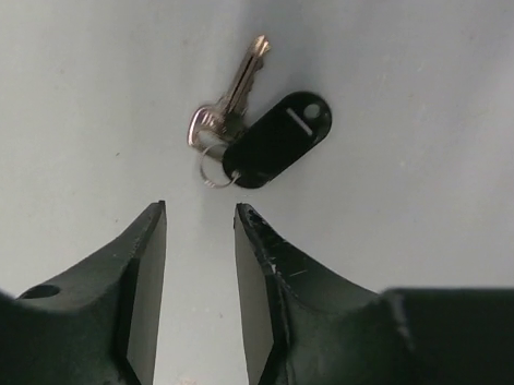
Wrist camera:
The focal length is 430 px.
Of the black tag at <299, 122> or the silver key at <218, 120>, which would a right-moving sweep hit last?
The black tag.
A tight bounding box around the black tag at <299, 122> must grow to also include the silver key at <218, 120>. Which side edge has to be pushed outward, the right or left one?
Left.
